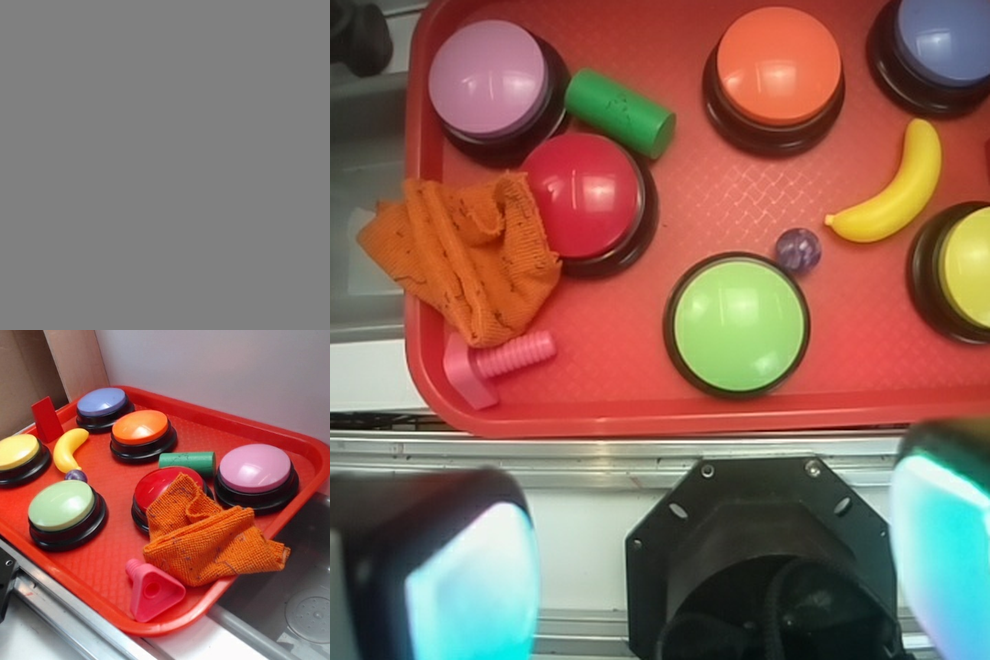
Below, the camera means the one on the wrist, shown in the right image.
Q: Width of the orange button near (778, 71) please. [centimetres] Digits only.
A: 7.1
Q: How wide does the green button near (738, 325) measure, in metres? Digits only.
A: 0.082
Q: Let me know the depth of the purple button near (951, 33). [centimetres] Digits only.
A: 27.0
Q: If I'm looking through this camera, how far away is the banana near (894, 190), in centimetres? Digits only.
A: 27.8
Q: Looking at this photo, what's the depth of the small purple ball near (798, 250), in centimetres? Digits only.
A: 27.1
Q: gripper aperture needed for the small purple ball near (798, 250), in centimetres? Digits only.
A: 2.5
